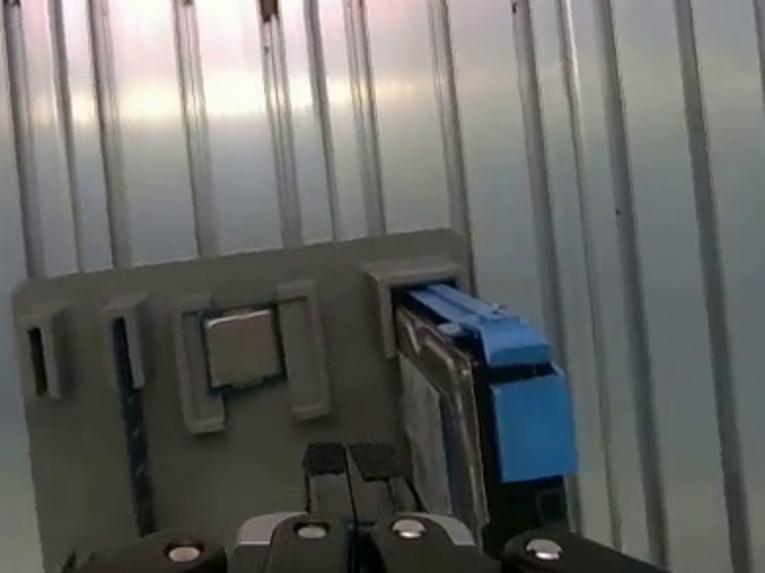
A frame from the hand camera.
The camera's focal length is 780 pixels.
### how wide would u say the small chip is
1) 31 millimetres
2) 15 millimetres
1)

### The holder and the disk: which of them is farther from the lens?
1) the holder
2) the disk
1)

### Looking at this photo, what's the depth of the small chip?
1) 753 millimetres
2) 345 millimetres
2)

